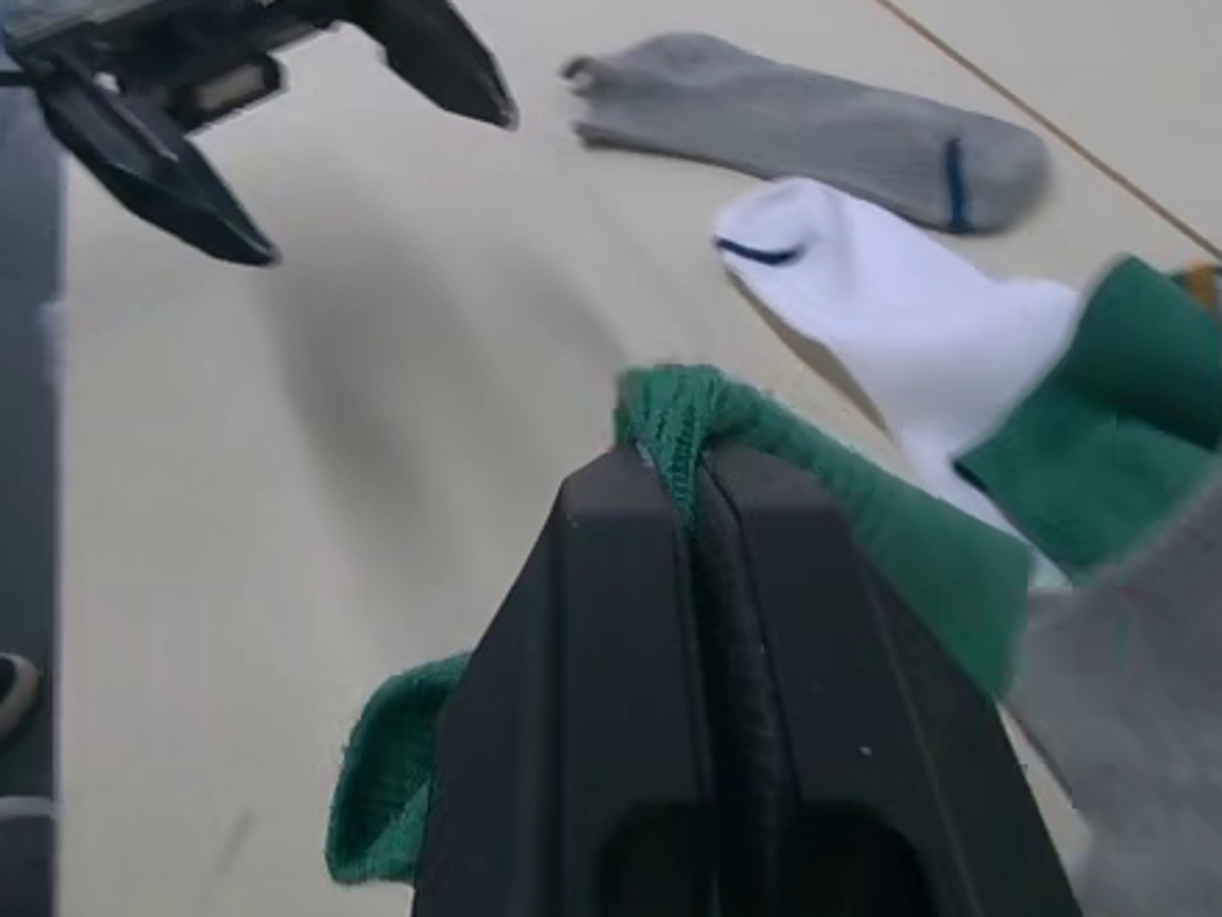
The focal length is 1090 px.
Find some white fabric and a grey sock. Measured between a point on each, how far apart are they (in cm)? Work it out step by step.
White fabric: at (945, 343), depth: about 32.6 cm
Grey sock: at (690, 98), depth: about 46.4 cm
Difference in the image plane: about 12.3 cm
Depth difference = 46.4 - 32.6 = 13.8 cm
Total distance = sqrt(difference in the image plane^2 + depth difference^2) = sqrt(12.3^2 + 13.8^2) = 18.5 cm
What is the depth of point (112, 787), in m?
0.274
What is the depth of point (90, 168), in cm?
26.9
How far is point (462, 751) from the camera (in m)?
0.065
